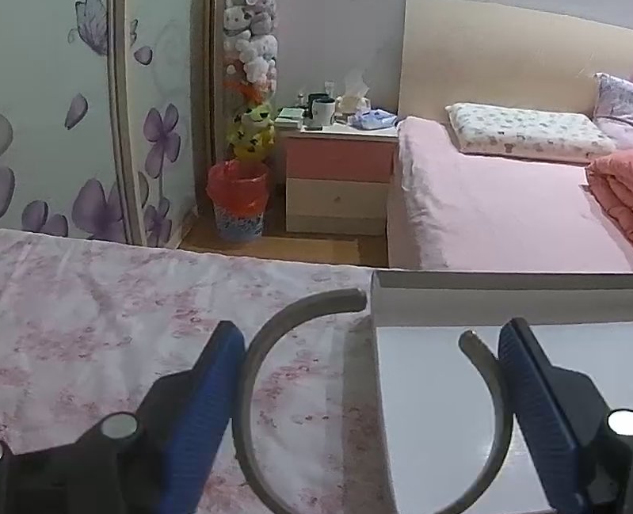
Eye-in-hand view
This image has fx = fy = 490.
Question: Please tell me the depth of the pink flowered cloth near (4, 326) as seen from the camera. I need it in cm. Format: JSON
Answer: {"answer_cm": 32.6}

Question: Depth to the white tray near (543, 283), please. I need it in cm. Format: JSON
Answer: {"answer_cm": 35.1}

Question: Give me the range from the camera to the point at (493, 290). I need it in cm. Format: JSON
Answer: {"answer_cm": 35.3}

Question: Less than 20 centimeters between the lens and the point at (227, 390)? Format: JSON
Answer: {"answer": true}

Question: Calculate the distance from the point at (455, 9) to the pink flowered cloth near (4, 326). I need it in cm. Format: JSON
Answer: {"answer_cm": 206.9}

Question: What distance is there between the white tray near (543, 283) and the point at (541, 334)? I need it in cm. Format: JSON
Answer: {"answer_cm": 4.2}

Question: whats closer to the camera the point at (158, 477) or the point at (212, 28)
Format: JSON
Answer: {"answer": "point at (158, 477)"}

